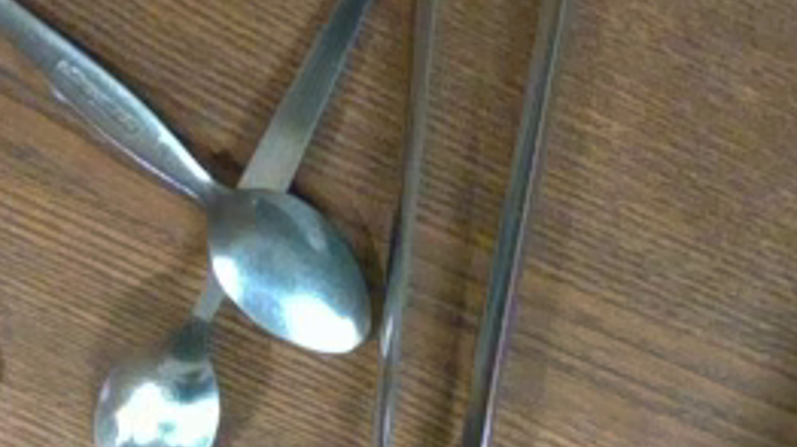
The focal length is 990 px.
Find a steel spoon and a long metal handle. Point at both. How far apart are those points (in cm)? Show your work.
Steel spoon: at (287, 275), depth ≈ 22.1 cm
Long metal handle: at (120, 117), depth ≈ 23.0 cm
Difference in the image plane ≈ 5.4 cm
Depth difference = 23.0 − 22.1 = 0.9 cm
Distance = √(difference in the image plane² + depth difference²) = √(5.4² + 0.9²) = 5.5 cm
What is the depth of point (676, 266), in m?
0.23
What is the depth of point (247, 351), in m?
0.23
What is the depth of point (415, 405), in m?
0.23
